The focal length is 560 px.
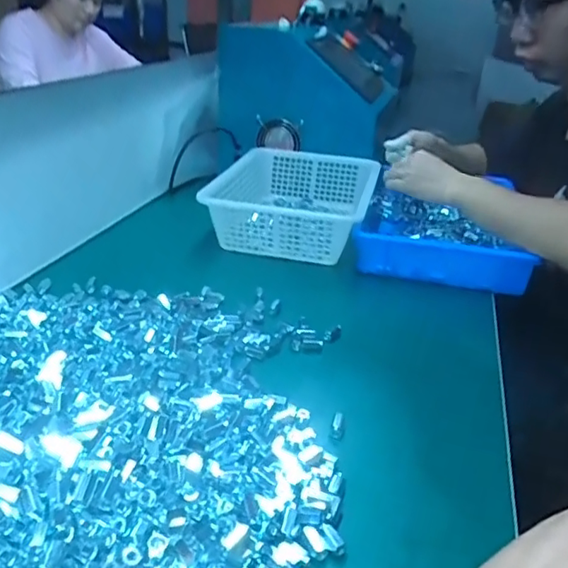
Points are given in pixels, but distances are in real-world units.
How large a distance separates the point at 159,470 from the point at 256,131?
2.589ft

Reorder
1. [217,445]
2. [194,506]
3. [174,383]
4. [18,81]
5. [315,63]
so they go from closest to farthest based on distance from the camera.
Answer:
1. [194,506]
2. [217,445]
3. [174,383]
4. [315,63]
5. [18,81]

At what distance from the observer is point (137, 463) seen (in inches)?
14.78

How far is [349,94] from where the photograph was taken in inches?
37.21

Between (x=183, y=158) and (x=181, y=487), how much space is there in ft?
2.74

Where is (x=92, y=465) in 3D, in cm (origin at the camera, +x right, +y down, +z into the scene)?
(-12.5, 11.9, 36.5)

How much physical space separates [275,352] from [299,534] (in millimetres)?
230

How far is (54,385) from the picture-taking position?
0.48 meters

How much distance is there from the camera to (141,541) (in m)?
0.33

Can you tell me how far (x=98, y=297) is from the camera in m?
0.66

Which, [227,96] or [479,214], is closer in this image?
[479,214]

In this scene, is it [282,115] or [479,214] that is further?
[282,115]

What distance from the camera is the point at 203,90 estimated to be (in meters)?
1.00

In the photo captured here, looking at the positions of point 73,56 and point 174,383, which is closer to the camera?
point 174,383

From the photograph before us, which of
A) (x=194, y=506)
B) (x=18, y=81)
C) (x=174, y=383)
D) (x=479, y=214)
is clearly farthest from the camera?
(x=18, y=81)

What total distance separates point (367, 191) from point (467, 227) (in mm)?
201

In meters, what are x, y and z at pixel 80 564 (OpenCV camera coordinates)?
(-0.114, 0.157, 0.314)

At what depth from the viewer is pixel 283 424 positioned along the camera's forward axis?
0.47 meters

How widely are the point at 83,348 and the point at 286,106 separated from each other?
626mm

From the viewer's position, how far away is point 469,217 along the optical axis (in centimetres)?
84.8

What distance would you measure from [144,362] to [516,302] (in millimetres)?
507

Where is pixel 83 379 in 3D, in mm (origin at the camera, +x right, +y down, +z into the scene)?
(-181, 85, 503)

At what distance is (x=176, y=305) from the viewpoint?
2.125ft
